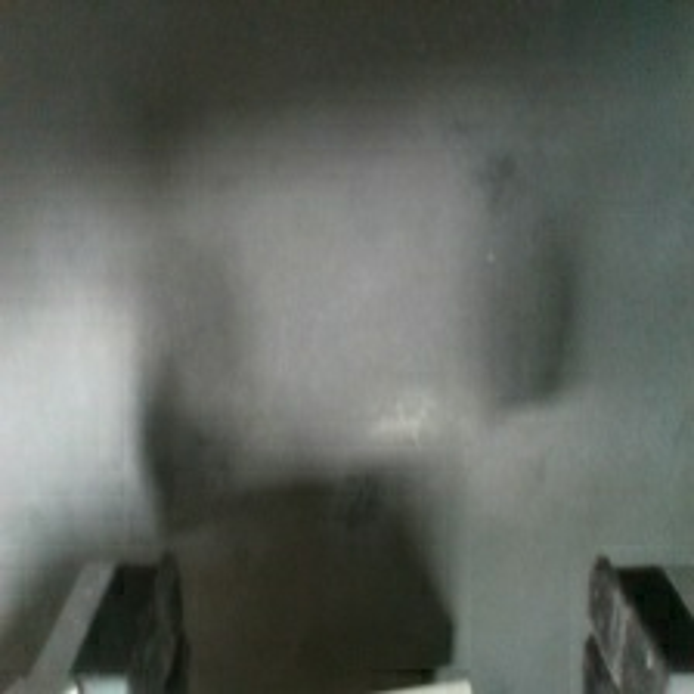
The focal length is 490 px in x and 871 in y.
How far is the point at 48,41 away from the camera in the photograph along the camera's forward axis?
0.064 metres

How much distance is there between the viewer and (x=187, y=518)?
0.090 metres

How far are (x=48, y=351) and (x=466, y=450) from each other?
7.3 centimetres

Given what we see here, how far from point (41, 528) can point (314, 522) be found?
1.89 inches

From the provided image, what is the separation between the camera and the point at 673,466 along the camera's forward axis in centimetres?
10.3

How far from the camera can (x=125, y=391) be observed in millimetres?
81

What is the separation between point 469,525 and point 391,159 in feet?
0.158

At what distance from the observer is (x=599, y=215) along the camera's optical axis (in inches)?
3.28

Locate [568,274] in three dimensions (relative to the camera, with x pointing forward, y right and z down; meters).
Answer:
(0.086, 0.038, -0.007)

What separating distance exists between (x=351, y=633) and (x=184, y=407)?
46mm

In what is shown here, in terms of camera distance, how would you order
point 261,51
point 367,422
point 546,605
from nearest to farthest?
point 261,51 → point 367,422 → point 546,605

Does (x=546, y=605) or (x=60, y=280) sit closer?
(x=60, y=280)

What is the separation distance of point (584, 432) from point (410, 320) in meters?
0.040

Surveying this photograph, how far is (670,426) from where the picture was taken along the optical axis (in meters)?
0.100

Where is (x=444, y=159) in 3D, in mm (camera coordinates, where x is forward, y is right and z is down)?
(77, 15, -16)

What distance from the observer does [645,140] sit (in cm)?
8.0

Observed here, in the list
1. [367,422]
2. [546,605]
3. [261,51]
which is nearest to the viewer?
[261,51]

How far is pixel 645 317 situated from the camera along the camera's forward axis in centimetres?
9.1

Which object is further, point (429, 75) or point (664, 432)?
point (664, 432)

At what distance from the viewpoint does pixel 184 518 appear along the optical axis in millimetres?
90

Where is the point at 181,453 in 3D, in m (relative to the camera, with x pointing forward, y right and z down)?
(0.086, -0.030, 0.011)

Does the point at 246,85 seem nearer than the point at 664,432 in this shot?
Yes
